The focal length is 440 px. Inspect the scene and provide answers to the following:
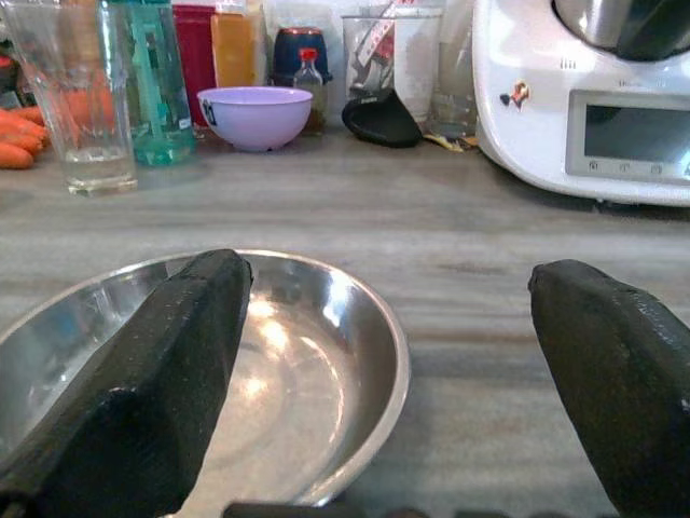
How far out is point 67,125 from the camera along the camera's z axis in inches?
14.45

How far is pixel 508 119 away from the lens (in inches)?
15.43

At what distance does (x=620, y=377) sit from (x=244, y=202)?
334 mm

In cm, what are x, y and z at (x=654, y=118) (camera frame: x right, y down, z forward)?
(26.6, -11.3, 37.0)

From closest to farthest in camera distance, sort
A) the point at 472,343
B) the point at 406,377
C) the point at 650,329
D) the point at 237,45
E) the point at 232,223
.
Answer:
the point at 650,329 → the point at 406,377 → the point at 472,343 → the point at 232,223 → the point at 237,45

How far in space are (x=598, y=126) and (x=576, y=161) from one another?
3.9 cm

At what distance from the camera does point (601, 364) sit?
0.242 ft

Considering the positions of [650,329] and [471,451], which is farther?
[471,451]

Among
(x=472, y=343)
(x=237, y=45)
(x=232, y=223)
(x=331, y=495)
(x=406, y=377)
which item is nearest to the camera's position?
(x=331, y=495)

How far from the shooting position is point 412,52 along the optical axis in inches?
22.40

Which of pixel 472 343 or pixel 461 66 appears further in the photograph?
pixel 461 66

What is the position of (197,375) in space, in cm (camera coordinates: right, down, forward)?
(-2.3, 2.0, 7.1)

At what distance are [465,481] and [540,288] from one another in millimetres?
80

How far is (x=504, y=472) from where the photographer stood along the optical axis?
145mm

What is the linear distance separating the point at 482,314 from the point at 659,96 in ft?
0.981

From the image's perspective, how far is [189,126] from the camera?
48.8 centimetres

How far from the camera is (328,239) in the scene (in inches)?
12.10

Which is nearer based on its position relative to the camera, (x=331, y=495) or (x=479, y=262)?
(x=331, y=495)

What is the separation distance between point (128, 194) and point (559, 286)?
0.375m

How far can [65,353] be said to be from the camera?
0.177 m

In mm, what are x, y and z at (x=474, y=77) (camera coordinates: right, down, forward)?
(126, -166, 415)

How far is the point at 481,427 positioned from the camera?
161 millimetres
